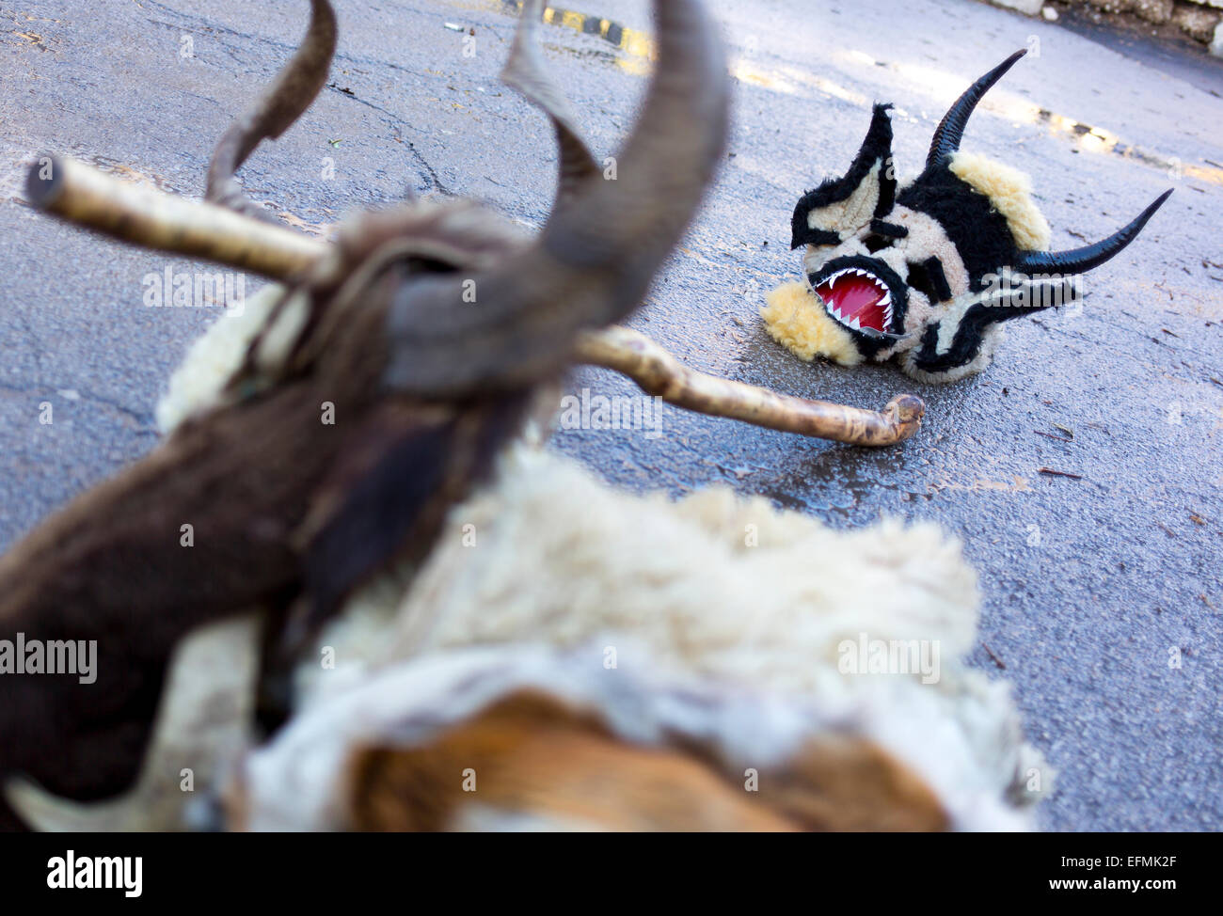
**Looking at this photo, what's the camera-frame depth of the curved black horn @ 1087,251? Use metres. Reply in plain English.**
The curved black horn @ 1087,251 appears at a camera distance of 2.057 metres.

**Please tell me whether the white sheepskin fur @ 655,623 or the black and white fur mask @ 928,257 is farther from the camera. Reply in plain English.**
Comparing the black and white fur mask @ 928,257 and the white sheepskin fur @ 655,623, the more distant object is the black and white fur mask.

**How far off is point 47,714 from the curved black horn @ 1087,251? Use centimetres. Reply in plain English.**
Taking depth into account, the curved black horn @ 1087,251 and point 47,714 are 161.6 centimetres apart.

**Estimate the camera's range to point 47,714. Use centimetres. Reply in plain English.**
From the lens, point 47,714 is about 97.8 centimetres away.

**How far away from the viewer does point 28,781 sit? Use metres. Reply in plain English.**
From where the picture was taken, point 28,781 is about 0.990 metres away.

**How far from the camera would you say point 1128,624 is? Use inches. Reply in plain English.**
The depth of point 1128,624 is 72.3 inches.

